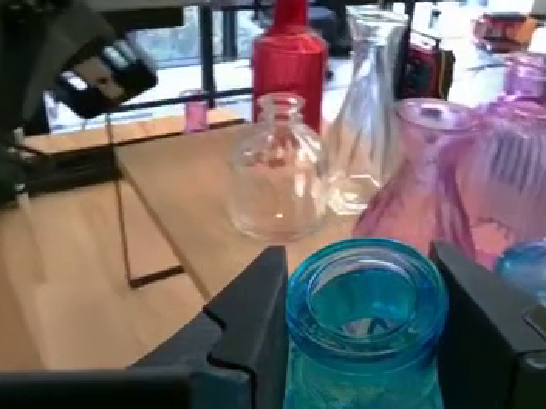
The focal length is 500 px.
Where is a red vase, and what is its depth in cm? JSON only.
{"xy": [288, 47], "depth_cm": 38.0}
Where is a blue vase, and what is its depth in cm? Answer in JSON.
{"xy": [367, 298], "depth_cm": 10.0}
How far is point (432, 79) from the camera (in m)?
3.302
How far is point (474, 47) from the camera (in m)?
4.911
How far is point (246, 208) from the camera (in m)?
0.307
